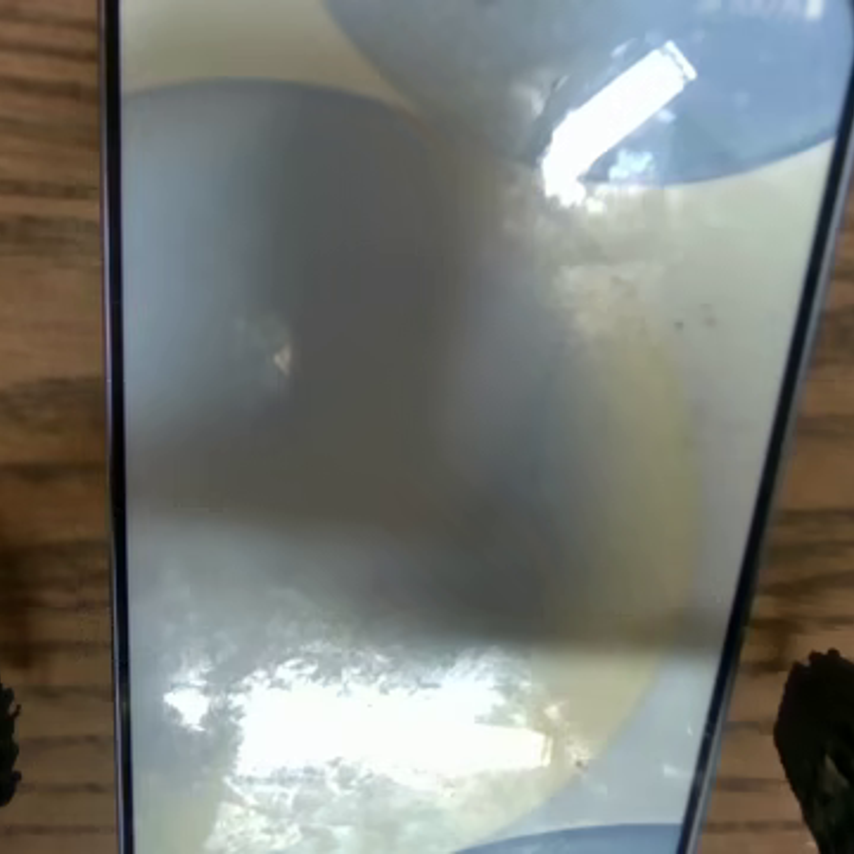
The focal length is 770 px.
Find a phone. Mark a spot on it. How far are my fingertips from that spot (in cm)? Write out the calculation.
Where the fingertips would meet: pixel (373, 701), depth ≈ 9.5 cm
Phone: pixel (470, 209), depth ≈ 8.6 cm
Forward = object depth - fingertip depth = 8.6 - 9.5 = -0.9 cm
Right of the fingertips ≈ 1.1 cm
Down from the fingertips ≈ -5.8 cm
Distance = sqrt(forward^2 + right^2 + down^2) = sqrt((-0.9)^2 + 1.1^2 + (-5.8)^2) = 6.0 cm
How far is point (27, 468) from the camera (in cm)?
9.5
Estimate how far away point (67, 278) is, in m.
0.089
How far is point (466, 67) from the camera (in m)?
0.082
